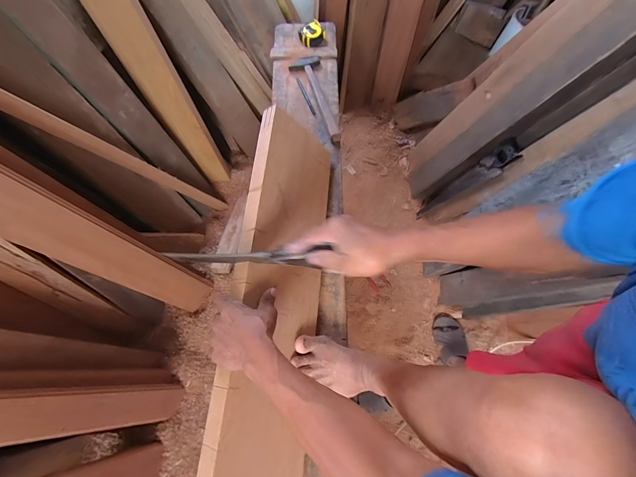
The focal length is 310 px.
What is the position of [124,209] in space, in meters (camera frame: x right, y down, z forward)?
(-0.547, -0.082, 0.864)

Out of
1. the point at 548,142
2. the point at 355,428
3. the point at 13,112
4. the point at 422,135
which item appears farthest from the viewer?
the point at 422,135

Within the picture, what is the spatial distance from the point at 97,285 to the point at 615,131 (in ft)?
4.082

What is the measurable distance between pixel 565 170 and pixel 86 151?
3.703 feet

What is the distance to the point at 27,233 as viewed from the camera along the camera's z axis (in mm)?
545

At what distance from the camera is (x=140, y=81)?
0.831 m

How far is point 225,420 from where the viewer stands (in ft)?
1.473

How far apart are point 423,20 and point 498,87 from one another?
58.5 cm

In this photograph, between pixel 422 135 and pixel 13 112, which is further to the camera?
pixel 422 135

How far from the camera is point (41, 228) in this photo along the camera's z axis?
56.1 centimetres

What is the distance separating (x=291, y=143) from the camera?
0.637m

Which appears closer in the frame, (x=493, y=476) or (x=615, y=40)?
(x=493, y=476)

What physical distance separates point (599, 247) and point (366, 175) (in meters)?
1.115

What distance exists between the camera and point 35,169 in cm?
56.1

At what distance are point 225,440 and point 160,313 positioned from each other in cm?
58.6

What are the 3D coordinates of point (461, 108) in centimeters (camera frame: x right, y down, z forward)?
(55.0, -49.8, 117.4)

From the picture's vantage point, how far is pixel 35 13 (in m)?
0.579

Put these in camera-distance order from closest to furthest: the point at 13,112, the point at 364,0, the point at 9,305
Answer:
the point at 13,112 < the point at 9,305 < the point at 364,0

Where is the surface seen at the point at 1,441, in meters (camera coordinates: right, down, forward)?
(-0.538, 0.345, 0.521)

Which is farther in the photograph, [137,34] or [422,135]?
[422,135]

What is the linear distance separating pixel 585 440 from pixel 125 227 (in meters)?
0.837

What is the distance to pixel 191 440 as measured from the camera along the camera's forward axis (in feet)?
2.594

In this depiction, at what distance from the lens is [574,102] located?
2.830ft
